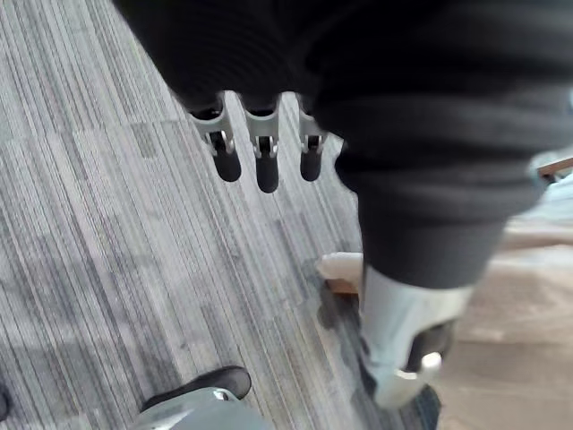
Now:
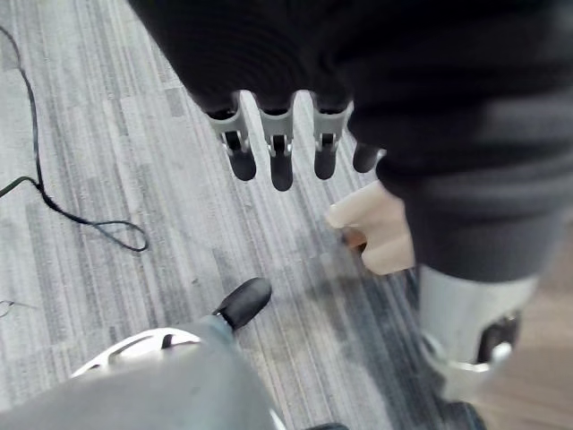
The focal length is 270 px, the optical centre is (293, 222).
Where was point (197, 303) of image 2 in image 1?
[188, 369]
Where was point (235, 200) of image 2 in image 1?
[221, 250]
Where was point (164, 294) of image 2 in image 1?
[149, 366]
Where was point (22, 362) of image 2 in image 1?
out of view
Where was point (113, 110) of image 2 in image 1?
[65, 146]
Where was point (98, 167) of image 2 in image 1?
[51, 221]
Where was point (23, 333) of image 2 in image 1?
out of view
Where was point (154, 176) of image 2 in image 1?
[126, 229]
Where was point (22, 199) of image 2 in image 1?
out of view
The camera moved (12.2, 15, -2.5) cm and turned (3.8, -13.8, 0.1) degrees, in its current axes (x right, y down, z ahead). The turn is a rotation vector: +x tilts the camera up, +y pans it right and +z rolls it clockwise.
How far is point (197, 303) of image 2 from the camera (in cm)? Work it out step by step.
In image 1: (188, 369)
Lens distortion: small
With the camera's turn undone = (188, 369) rotated by (-3.8, 13.8, -0.1) degrees = (255, 383)
Shift in y = 383 - 303 = 80 px
Pixels from centre = 383 - 222 = 161 px
Depth = (focal length · move down - pixels from centre · move ahead) / shift = (270 · 15 - 161 · (-2.5)) / 80 = (4050 - (-402.5)) / 80 = 4452.5 / 80 = 55.7 cm
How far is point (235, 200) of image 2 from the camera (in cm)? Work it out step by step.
In image 1: (221, 250)
Lens distortion: small
With the camera's turn undone = (221, 250) rotated by (-3.8, 13.8, -0.1) degrees = (287, 267)
Shift in y = 267 - 200 = 67 px
Pixels from centre = 267 - 222 = 45 px
Depth = (focal length · move down - pixels from centre · move ahead) / shift = (270 · 15 - 45 · (-2.5)) / 67 = (4050 - (-112.5)) / 67 = 4162.5 / 67 = 62.1 cm
